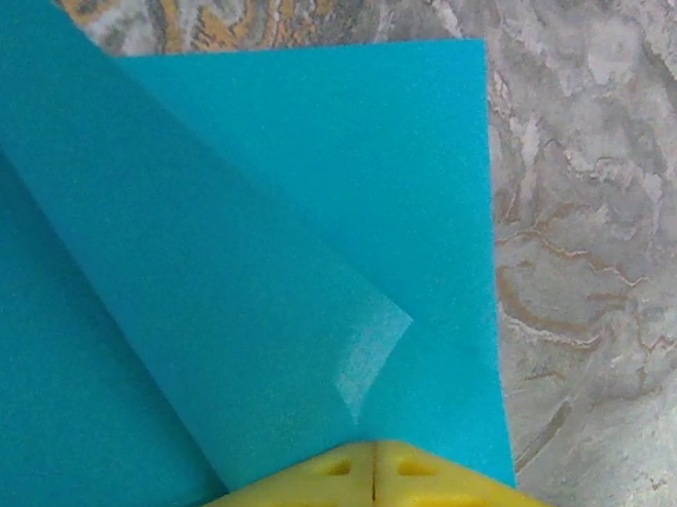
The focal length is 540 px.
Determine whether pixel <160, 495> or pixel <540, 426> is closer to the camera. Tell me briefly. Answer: Pixel <160, 495>, it seems.
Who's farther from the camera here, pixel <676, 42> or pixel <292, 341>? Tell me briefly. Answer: Pixel <676, 42> is the farther one.
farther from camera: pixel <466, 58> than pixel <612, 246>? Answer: no
